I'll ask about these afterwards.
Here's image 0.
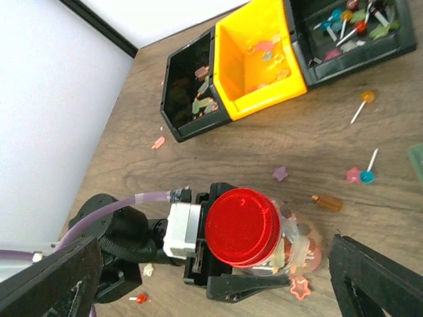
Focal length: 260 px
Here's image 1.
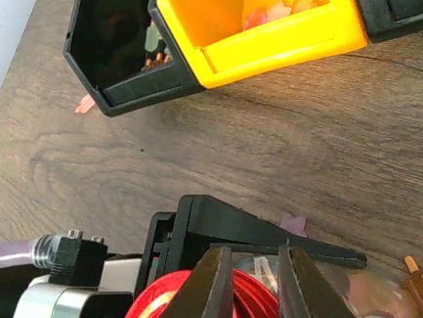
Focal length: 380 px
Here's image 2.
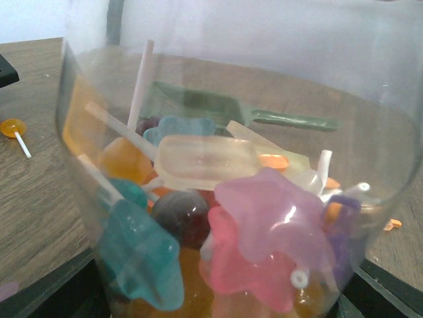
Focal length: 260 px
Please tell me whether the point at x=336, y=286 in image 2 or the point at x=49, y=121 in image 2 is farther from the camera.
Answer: The point at x=49, y=121 in image 2.
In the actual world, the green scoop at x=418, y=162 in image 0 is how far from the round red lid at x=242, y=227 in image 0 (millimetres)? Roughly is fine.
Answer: Looks like 196 mm.
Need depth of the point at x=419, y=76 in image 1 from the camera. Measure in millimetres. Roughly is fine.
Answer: 202 mm from the camera.
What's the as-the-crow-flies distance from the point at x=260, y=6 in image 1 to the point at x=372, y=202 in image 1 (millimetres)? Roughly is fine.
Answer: That's roughly 174 mm.
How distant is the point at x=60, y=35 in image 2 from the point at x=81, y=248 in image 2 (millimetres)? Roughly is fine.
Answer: 582 mm
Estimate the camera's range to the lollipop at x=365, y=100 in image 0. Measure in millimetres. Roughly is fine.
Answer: The lollipop at x=365, y=100 in image 0 sits about 315 mm away.
